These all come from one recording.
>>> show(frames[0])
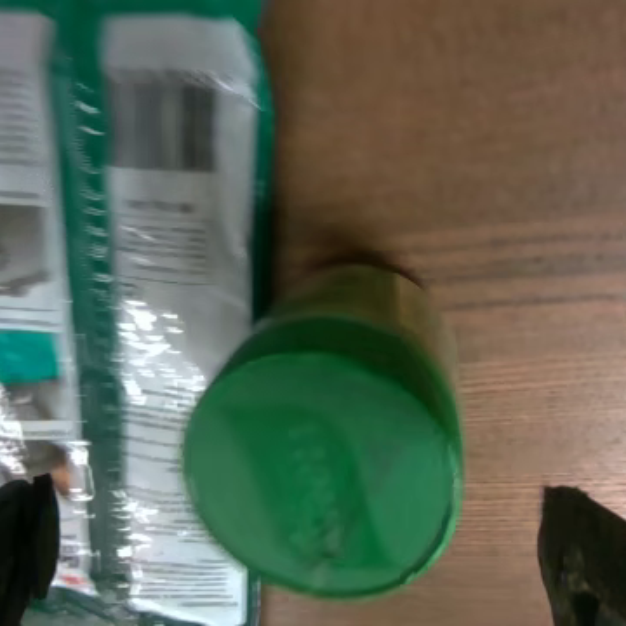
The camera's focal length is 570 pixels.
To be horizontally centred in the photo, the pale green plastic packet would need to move right.
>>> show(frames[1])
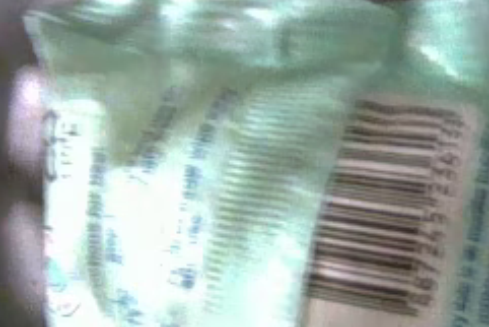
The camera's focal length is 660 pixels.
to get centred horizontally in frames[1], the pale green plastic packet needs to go left.
